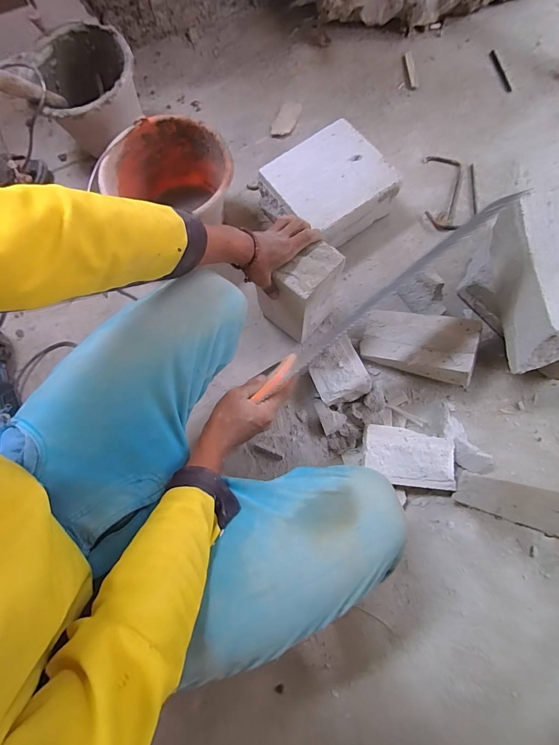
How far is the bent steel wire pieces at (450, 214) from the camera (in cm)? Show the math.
Opposite edges: (448, 158), (448, 232)
Real span ≈ 16.8 cm
Apparent span = 232 − 158 = 74 px
Focal length ≈ 350 px
Distance from the camera = focal length × real span ÷ apparent span = 350 × 16.8 ÷ 74 = 79.5 cm
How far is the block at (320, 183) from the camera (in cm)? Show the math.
Opposite edges: (273, 220), (376, 148)
Real span ≈ 26.9 cm
Apparent span = √((376 − 273)² + (220 − 148)²) = 126 px
Distance from the camera = focal length × real span ÷ apparent span = 350 × 26.9 ÷ 126 = 74.7 cm
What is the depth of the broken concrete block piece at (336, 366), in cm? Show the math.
Opposite edges: (325, 349), (353, 402)
Real span ≈ 11.7 cm
Apparent span = √((353 − 325)² + (402 − 349)²) = 60 px
Distance from the camera = focal length × real span ÷ apparent span = 350 × 11.7 ÷ 60 = 68.2 cm
